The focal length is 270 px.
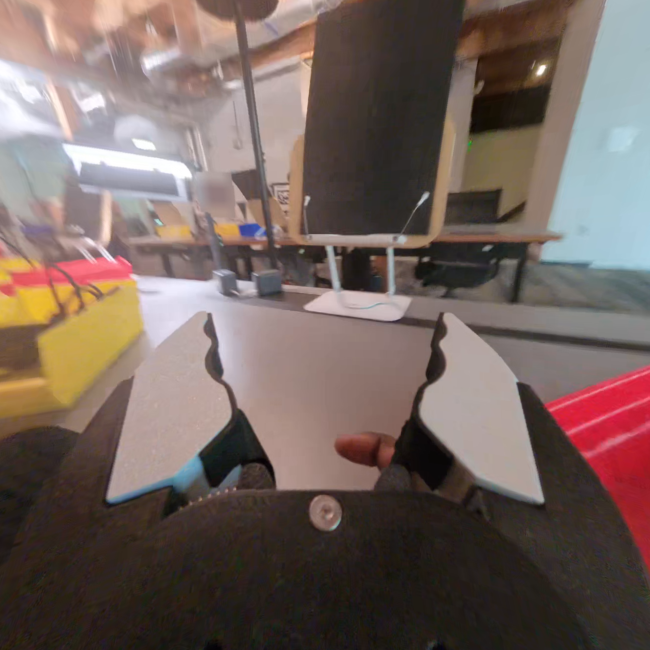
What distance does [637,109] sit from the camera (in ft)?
9.865

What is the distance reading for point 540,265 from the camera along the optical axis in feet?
12.496

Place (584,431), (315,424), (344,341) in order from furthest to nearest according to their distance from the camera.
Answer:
1. (344,341)
2. (315,424)
3. (584,431)

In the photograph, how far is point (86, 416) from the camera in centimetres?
33.7

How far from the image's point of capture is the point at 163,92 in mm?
4289

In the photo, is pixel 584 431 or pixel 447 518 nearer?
pixel 447 518

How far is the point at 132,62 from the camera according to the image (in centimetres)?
410.6

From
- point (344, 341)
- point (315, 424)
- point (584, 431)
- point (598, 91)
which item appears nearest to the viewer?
point (584, 431)

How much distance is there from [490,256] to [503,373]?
5.812ft

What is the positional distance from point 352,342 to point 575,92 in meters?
5.103

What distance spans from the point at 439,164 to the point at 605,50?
4635mm

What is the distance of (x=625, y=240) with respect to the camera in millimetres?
3423

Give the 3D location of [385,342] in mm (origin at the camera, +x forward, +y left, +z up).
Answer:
(475, -106, -31)

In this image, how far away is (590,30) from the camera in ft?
10.305

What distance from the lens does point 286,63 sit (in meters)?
4.092

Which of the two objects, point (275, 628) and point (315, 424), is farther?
point (315, 424)

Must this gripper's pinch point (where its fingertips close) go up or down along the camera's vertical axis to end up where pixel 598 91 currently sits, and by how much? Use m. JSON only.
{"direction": "up", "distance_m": 2.635}

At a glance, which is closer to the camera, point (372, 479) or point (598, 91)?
point (372, 479)

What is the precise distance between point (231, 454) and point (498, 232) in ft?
6.400

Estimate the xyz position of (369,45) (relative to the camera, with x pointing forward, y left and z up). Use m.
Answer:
(0.519, -0.085, 0.532)

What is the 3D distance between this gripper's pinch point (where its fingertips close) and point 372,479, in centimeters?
17.8

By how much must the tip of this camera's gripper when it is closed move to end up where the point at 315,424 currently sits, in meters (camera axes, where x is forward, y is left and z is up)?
(0.161, 0.011, -0.120)

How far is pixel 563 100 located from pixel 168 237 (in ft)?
17.809

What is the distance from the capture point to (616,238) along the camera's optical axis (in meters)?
3.453

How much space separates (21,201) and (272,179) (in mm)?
3997

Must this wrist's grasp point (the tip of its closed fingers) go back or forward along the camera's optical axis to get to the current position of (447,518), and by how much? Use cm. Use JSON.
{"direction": "back", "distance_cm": 9.5}

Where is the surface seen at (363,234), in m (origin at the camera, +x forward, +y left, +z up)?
(0.557, -0.078, 0.186)
